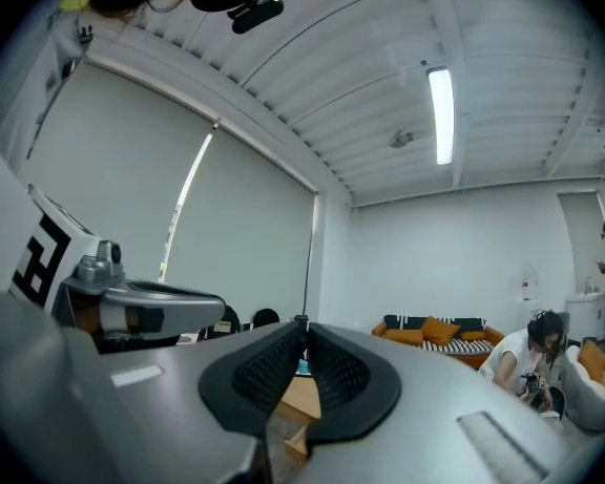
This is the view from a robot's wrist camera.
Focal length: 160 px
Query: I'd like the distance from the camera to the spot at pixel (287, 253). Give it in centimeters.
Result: 206.7 cm
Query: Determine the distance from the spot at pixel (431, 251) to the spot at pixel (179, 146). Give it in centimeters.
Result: 356.7 cm
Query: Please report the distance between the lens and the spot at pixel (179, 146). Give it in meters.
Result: 1.114 m
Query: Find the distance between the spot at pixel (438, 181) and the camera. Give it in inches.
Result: 84.9 in
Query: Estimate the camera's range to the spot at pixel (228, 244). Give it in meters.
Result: 1.468 m
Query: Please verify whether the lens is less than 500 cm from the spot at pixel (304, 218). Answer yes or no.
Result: yes
